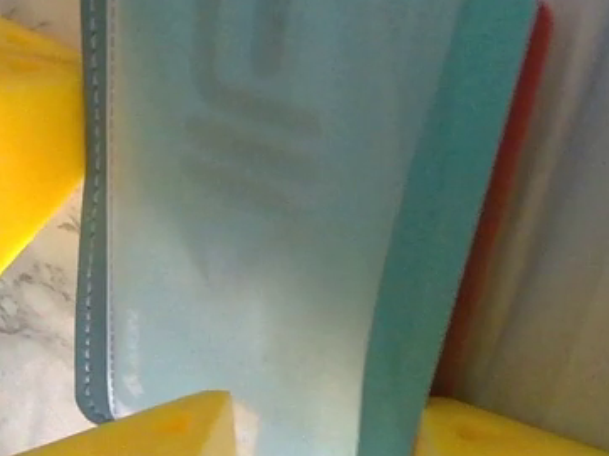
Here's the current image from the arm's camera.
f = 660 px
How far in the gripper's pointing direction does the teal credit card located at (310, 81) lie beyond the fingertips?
5 millimeters

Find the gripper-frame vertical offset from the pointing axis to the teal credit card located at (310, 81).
up 49 millimeters

